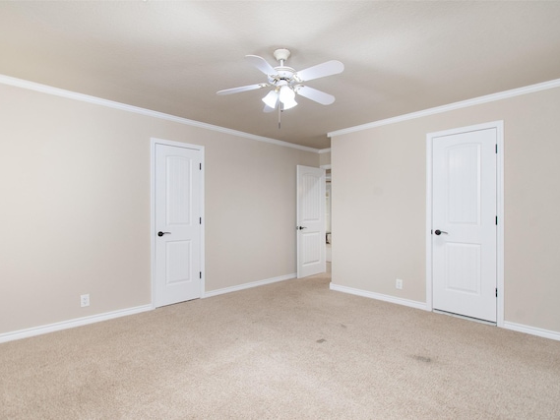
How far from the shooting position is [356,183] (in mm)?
4565

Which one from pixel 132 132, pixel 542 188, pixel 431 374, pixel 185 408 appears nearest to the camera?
pixel 185 408

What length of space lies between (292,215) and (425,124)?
2.64 metres

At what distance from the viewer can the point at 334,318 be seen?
3.54m

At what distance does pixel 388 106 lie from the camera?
12.0 feet

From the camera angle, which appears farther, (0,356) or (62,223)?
(62,223)

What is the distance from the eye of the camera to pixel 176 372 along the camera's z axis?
2.33m

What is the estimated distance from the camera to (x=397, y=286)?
4.14 m

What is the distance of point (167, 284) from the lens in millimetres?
3963

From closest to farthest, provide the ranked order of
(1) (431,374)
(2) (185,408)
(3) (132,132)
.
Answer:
(2) (185,408) → (1) (431,374) → (3) (132,132)

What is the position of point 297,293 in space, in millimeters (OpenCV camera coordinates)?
(262, 1252, 4569)

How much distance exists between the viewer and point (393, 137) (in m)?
4.17

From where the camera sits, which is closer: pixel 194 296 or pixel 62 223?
pixel 62 223

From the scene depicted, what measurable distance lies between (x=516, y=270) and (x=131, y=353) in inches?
151

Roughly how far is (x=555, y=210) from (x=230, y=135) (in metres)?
3.97

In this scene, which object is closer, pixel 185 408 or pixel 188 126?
pixel 185 408

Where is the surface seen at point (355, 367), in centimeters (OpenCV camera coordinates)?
(60, 125, 243)

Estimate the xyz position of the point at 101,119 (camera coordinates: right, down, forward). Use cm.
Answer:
(-202, -103, 341)

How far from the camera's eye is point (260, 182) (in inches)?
201

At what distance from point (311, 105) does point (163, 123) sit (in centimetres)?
192

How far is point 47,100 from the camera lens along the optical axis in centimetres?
305

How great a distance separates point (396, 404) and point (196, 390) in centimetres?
133

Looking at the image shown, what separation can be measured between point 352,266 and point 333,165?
5.21 ft
